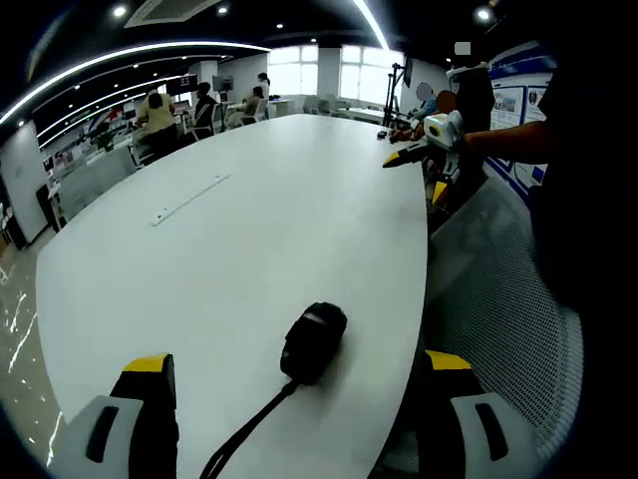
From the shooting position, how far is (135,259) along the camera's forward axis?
1.107 feet

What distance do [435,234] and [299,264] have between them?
0.32 meters

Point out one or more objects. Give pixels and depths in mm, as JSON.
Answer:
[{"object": "tape measure", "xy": [313, 341], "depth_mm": 174}]

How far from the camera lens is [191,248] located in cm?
36.2

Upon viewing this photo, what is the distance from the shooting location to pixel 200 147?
0.88 m

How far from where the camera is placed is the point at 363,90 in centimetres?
427.9

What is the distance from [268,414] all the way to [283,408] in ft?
0.06

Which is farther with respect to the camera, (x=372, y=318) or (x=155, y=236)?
(x=155, y=236)

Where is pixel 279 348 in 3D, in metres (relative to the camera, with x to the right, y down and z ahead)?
(-0.038, 0.119, 0.243)

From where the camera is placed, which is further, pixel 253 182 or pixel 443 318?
pixel 253 182

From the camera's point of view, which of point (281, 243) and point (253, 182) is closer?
point (281, 243)

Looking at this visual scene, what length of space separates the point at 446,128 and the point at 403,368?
1.278 feet

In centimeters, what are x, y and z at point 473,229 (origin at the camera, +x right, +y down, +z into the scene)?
(29.8, -4.4, 30.3)

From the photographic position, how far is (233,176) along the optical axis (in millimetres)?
586

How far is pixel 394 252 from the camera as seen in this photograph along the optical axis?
364 mm

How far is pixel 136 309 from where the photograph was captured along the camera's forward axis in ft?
0.85

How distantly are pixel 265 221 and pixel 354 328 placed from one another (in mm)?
275

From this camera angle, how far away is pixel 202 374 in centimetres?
20.8
